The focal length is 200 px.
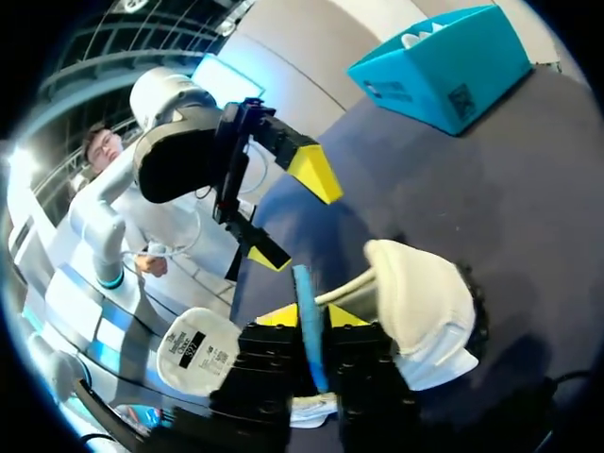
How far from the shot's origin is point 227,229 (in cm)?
19.8

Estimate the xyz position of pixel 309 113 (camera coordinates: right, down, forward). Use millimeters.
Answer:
(-56, -1083, 1589)

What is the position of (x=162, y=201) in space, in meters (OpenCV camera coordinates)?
(-0.136, -0.027, 0.138)

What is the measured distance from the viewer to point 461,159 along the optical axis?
7.37 inches

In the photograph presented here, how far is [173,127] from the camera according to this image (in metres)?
0.111

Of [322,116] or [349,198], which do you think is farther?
[322,116]

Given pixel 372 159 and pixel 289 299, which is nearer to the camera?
pixel 289 299

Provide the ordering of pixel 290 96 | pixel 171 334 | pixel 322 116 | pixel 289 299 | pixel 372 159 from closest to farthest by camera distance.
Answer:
pixel 171 334 < pixel 289 299 < pixel 372 159 < pixel 290 96 < pixel 322 116

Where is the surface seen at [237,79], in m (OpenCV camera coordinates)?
(-0.602, -1.179, 1.114)

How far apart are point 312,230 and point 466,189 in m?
0.275

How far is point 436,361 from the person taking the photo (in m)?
0.070

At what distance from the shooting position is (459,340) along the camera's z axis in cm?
6.9

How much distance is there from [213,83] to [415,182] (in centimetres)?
169.8

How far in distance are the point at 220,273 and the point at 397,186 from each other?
83.4 centimetres

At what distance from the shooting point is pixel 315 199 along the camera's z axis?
44.6cm

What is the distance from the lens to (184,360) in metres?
0.103

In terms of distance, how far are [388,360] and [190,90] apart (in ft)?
0.921

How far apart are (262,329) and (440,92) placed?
0.298 metres

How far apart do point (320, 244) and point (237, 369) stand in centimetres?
27.9

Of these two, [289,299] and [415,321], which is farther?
[289,299]

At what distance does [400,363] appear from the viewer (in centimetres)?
6.7

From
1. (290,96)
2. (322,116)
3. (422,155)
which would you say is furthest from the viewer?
(322,116)

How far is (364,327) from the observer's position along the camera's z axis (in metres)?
0.082
